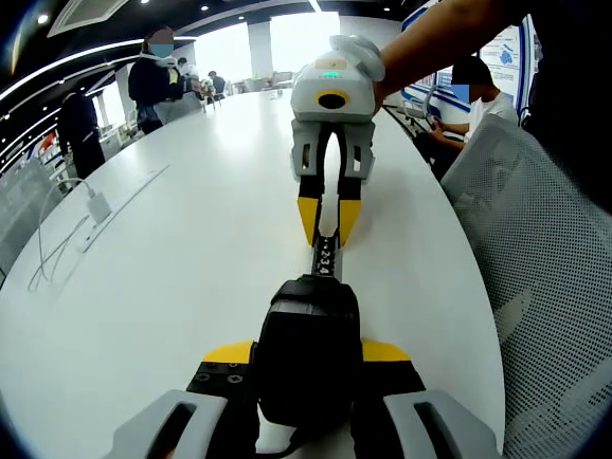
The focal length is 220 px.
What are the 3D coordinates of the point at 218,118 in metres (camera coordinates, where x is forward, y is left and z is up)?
(0.826, 0.377, 0.477)

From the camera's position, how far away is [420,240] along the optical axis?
9.25 inches

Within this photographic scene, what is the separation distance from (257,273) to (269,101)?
117.2cm

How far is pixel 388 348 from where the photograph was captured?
0.092m

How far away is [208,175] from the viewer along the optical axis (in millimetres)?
387

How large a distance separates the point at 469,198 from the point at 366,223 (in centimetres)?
17.9

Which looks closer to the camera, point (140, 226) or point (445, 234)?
point (445, 234)

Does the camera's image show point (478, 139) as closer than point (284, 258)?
No

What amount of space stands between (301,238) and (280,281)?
6.0cm

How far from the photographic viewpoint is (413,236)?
241mm

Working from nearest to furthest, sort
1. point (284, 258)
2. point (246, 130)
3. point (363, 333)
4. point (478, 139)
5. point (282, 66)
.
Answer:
point (363, 333) < point (284, 258) < point (478, 139) < point (246, 130) < point (282, 66)

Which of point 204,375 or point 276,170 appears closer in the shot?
point 204,375

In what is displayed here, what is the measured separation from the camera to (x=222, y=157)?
452 mm

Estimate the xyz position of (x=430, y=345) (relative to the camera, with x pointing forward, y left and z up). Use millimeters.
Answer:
(144, -102, -95)

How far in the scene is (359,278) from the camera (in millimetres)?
201

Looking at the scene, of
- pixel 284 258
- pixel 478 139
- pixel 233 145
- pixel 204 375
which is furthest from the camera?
pixel 233 145

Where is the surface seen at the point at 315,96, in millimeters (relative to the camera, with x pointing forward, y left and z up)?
(165, -7, 112)

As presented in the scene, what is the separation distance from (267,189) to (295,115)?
5.62 inches

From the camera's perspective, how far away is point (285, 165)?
0.389m

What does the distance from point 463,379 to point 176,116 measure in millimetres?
1608

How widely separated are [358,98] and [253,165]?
276mm

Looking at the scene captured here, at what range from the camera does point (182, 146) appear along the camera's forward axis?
572mm

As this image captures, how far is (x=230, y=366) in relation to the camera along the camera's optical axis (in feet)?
0.261
